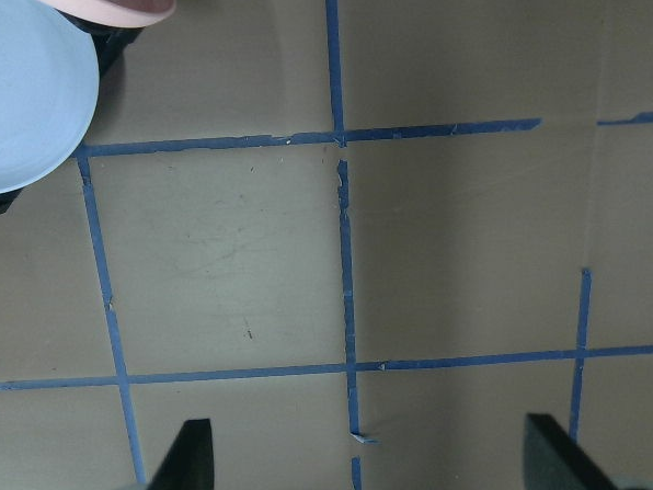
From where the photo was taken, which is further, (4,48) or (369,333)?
(369,333)

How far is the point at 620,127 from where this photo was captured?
1.468ft

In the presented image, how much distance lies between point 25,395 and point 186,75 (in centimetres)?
35.5

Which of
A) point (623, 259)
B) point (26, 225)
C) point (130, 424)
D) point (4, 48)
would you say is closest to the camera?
point (4, 48)

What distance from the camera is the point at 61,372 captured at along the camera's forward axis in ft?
1.637

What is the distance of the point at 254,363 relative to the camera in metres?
0.506

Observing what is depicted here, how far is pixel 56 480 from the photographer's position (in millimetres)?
537

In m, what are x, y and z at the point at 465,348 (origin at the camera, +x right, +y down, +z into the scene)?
(0.139, 0.103, 0.511)

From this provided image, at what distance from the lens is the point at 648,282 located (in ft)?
1.617

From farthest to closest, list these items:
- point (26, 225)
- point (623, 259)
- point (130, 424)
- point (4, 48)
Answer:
point (130, 424) → point (623, 259) → point (26, 225) → point (4, 48)

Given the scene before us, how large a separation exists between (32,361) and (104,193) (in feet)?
0.621

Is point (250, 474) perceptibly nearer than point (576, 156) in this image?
No

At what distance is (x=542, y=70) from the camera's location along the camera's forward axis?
1.417 ft

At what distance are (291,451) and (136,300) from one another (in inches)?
8.93

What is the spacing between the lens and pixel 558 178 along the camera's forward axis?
460 mm

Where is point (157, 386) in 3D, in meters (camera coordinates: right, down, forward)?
(-0.170, 0.142, 0.509)

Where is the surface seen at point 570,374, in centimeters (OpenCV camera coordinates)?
(25.1, 13.3, 52.5)

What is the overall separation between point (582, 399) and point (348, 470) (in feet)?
0.849

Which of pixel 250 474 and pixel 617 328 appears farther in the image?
pixel 250 474

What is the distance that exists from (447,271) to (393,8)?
237 millimetres

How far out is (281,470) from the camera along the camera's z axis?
546 mm

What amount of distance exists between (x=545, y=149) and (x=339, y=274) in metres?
0.216

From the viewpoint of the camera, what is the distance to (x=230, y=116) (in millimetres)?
433
